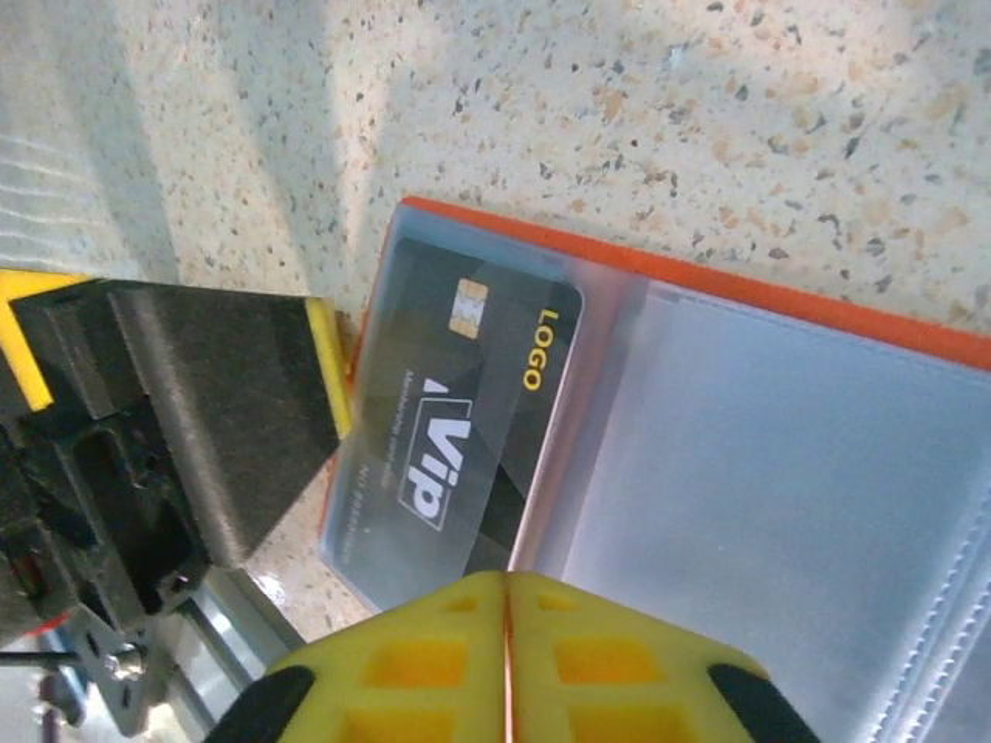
- How far off are the gripper fingertips from the black VIP credit card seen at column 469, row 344 (inches)?
= 2.1
